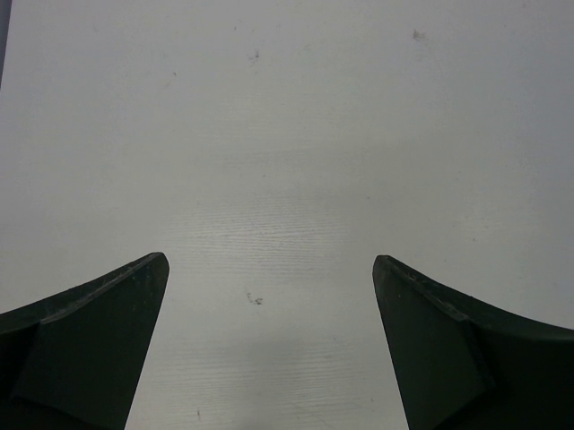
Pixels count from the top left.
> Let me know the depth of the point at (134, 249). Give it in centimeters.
35.5 cm
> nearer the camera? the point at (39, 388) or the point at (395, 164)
The point at (39, 388)
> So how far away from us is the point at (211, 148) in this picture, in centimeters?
37.6 cm
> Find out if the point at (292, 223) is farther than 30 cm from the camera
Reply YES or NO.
YES
